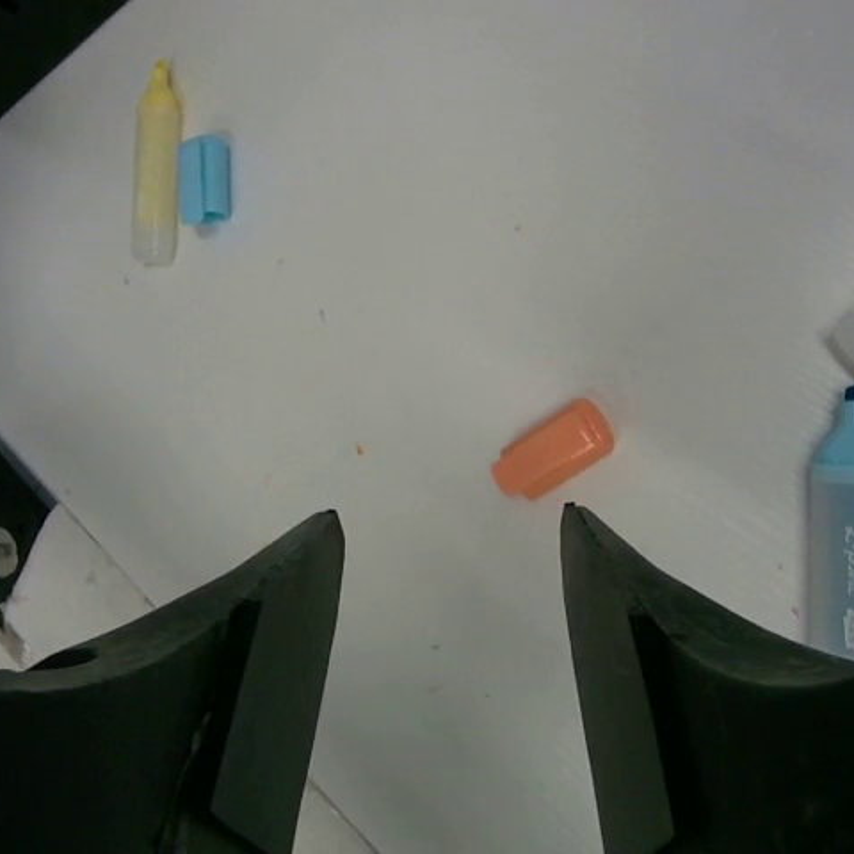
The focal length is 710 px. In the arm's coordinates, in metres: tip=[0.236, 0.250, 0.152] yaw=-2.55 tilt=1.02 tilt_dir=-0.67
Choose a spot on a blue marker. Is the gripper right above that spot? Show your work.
Blue marker: at (853, 472)
Going straight down, the gripper lands at: (612, 504)
Gap right in the picture ≈ 0.080 m
Gap up in the picture ≈ 0.010 m
Picture right, in the arm's axes = (cos(yaw), sin(yaw)) = (cos(-2.55), sin(-2.55)) = (-0.830, -0.558)
Picture up, in the arm's axes = (-sin(yaw), cos(yaw)) = (0.558, -0.830)
Move = gap right × picture right + gap up × picture up = 0.080 × (-0.830, -0.558) + 0.010 × (0.558, -0.830) = (-0.061, -0.053) m
New position = tip + move = (0.236, 0.250) + (-0.061, -0.053) = (0.175, 0.197) m
Distance to move = √((-0.061)² + (-0.053)²) = 0.081 m
Lined up (within 0.02 m)? 0.081 ≥ 0.02, so no
